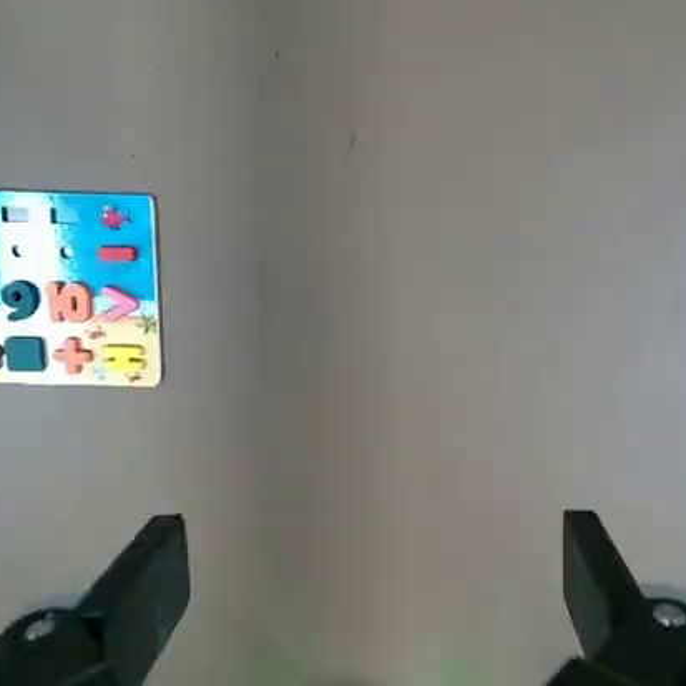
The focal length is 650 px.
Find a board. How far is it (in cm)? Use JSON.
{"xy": [12, 286], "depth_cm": 58.7}
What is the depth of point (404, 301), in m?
0.585
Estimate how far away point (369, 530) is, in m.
0.624
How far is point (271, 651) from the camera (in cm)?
65.1
